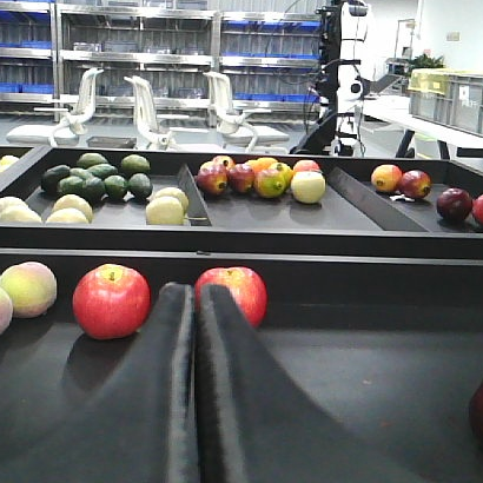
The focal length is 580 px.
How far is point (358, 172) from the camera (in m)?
1.616
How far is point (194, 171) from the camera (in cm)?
161.6
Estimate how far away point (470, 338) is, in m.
0.781
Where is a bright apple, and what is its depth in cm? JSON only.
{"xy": [112, 293], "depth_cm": 71.3}
